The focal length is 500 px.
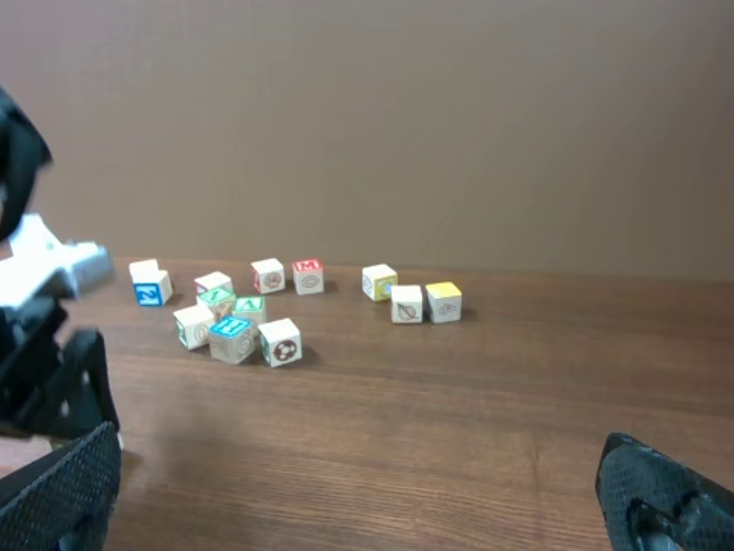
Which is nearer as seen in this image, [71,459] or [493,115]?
[71,459]

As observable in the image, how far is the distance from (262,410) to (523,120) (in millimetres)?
411

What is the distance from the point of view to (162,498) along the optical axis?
1.038ft

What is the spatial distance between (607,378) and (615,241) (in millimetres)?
230

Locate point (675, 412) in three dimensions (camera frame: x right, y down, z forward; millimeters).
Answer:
(238, 106, 384)

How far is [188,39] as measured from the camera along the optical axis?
561mm

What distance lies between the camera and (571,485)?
0.323 m

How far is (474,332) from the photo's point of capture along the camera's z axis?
0.495 metres

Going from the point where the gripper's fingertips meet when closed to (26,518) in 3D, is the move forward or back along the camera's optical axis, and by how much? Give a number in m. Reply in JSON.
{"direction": "back", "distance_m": 0.026}

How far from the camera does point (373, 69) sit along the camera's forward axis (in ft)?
1.800

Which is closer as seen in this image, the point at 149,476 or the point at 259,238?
the point at 149,476

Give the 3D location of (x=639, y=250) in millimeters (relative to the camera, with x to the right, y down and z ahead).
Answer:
(325, -30, 594)

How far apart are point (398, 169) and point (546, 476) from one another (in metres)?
0.378

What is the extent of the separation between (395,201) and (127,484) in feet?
1.354

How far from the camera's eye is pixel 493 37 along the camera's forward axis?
0.520 metres

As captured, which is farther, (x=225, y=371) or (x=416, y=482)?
(x=225, y=371)

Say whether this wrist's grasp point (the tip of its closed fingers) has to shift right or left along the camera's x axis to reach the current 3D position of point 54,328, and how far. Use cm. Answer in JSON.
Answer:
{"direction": "left", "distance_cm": 17.2}

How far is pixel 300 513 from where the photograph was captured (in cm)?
30.5

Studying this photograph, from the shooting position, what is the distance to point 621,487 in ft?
0.287

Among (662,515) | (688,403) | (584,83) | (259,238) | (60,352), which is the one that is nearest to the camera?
(662,515)

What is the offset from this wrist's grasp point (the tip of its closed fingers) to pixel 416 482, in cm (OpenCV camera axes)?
(3.4, 10.2, 23.1)

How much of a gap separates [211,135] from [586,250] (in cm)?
47.7

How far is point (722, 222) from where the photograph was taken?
567mm

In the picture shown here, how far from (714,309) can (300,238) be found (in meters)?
0.479

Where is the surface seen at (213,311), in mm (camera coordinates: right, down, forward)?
(-154, 36, 493)

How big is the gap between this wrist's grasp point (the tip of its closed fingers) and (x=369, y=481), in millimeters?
254

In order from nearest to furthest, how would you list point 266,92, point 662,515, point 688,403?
point 662,515, point 688,403, point 266,92
